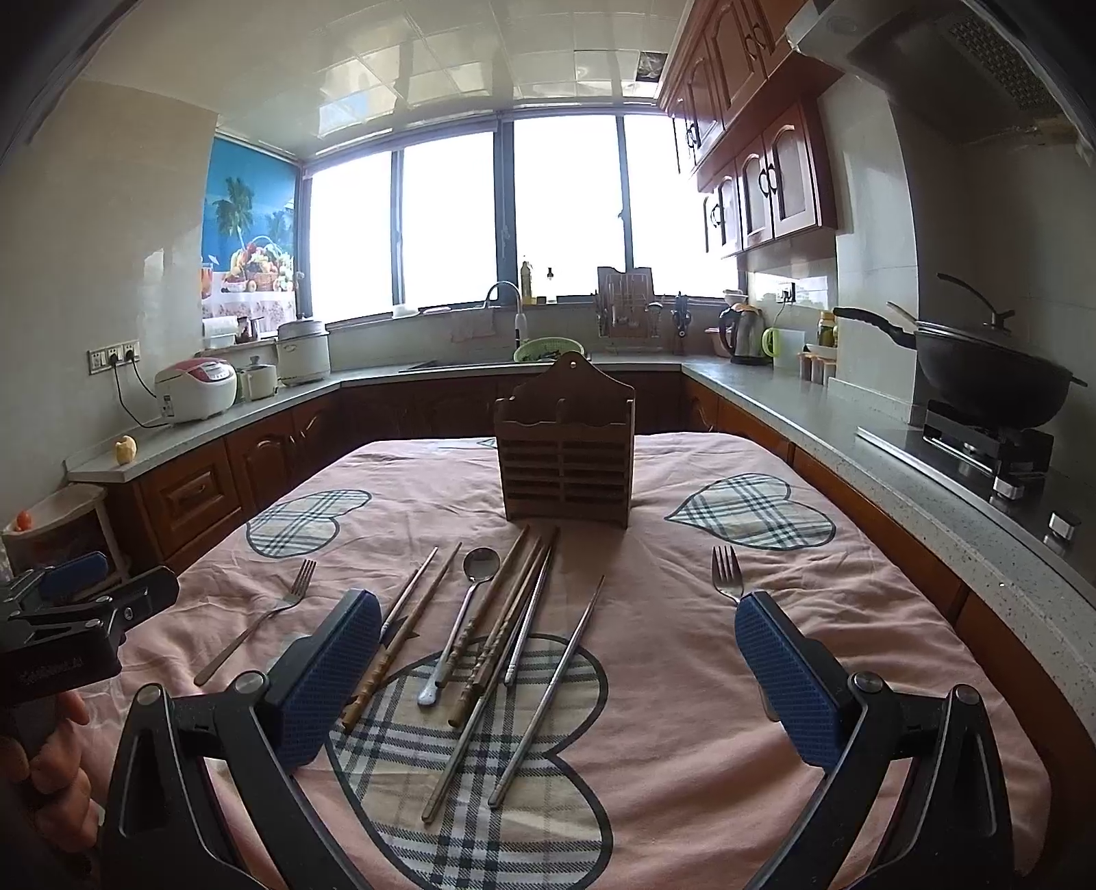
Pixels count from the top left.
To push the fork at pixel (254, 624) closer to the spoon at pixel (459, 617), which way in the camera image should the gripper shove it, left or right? right
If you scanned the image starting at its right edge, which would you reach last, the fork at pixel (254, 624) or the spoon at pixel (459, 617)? the fork
